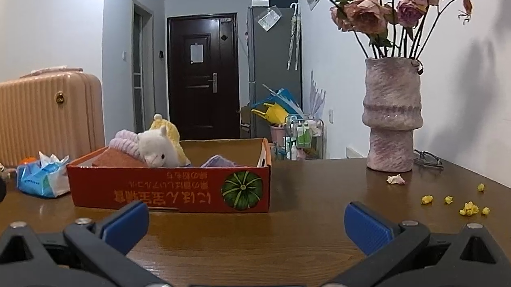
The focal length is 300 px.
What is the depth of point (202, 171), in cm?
41.6
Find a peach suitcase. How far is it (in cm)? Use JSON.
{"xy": [50, 111], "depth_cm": 58.5}
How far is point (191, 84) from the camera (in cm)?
490.8
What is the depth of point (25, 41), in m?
2.589
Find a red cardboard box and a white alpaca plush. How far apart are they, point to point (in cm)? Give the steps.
Red cardboard box: pixel (201, 190), depth ≈ 42.2 cm
White alpaca plush: pixel (158, 152), depth ≈ 42.2 cm
Gap in the image plane ≈ 8.3 cm
Depth gap = 42.2 - 42.2 = 0.0 cm
Total distance = √(gap in the image plane² + depth gap²) = √(8.3² + 0.0²) = 8.3 cm
